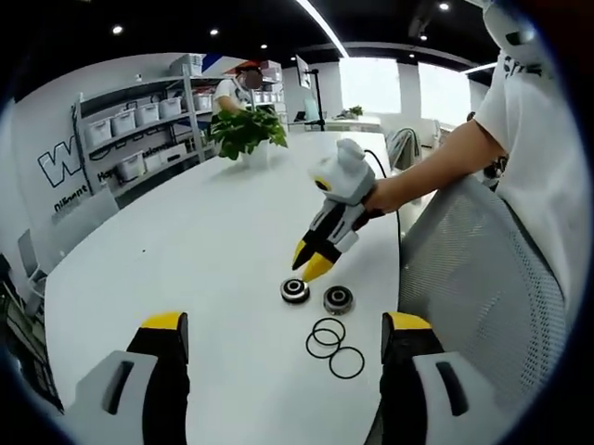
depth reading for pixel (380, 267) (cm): 31
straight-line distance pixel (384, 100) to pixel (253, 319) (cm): 592
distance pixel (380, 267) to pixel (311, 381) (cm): 22
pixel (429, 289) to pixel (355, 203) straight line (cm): 18
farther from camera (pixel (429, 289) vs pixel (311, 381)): pixel (429, 289)
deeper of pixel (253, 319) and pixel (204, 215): pixel (204, 215)
